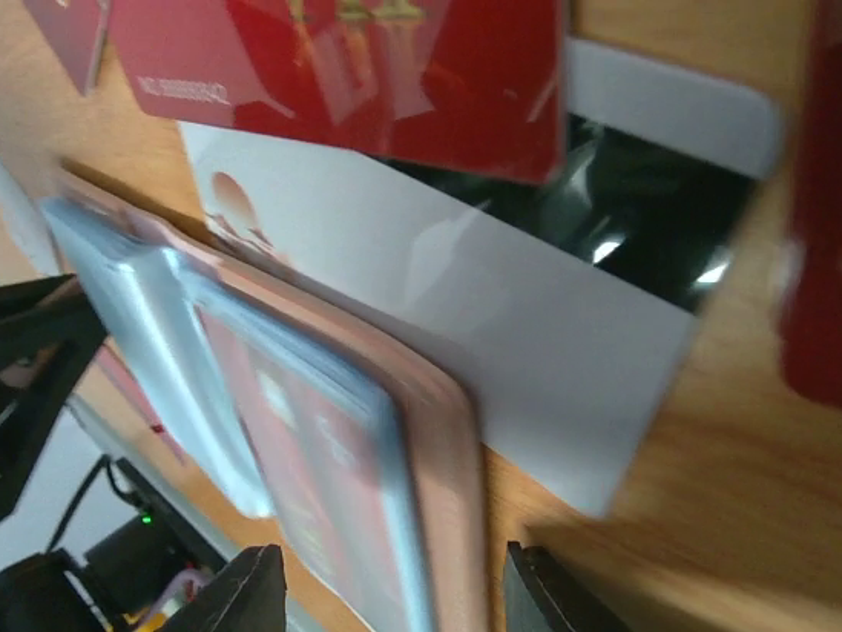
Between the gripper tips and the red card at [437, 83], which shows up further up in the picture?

the red card at [437, 83]

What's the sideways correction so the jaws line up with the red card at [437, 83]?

right 4mm

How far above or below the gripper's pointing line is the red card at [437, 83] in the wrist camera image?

up 71mm

